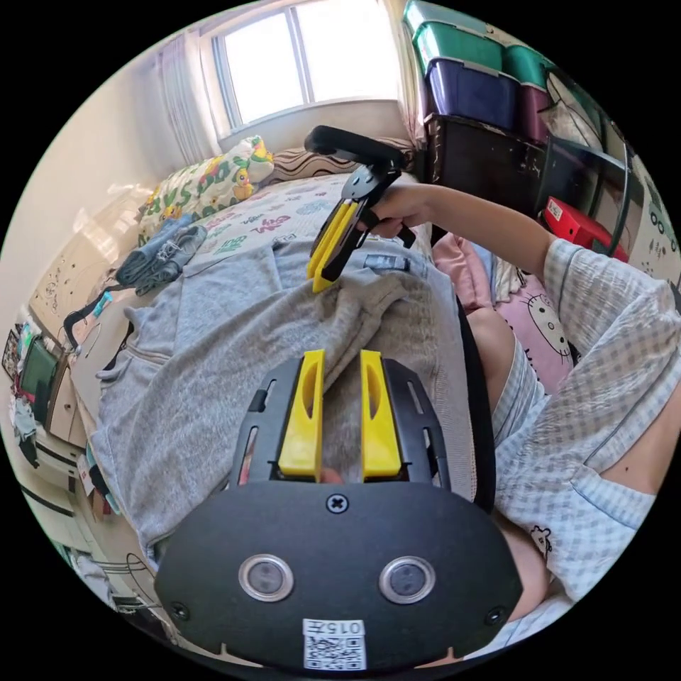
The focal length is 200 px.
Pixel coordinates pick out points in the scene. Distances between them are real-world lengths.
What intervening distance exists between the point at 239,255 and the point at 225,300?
185mm

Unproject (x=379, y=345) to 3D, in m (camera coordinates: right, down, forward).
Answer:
(0.048, -0.001, 0.253)

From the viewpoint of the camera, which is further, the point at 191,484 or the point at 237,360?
the point at 237,360

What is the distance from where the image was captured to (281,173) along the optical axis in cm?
112.5

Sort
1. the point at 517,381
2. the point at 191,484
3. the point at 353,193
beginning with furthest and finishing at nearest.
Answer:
the point at 517,381 → the point at 353,193 → the point at 191,484

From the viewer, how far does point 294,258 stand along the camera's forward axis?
41.9cm

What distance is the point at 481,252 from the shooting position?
2.080 feet

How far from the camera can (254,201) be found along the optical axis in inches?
35.24

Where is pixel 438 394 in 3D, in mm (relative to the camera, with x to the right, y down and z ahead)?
(107, 53, 204)

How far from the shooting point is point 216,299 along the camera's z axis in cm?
36.7

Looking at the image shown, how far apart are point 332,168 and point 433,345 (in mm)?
1501

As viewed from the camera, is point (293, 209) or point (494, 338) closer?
point (494, 338)

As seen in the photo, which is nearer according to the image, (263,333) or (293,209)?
(263,333)

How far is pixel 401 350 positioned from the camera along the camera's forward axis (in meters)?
0.241

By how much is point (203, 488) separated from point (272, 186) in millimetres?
1662

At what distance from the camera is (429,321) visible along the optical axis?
262 mm

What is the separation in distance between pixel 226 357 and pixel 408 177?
1.304m

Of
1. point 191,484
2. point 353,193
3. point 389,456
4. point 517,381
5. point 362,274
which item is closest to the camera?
point 389,456

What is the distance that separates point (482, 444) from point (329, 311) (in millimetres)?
288

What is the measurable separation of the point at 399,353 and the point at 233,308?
0.306 metres

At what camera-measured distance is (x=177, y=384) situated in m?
0.254

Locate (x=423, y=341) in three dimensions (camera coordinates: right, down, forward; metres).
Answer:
(0.103, -0.006, 0.240)

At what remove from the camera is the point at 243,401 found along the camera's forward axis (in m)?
0.222
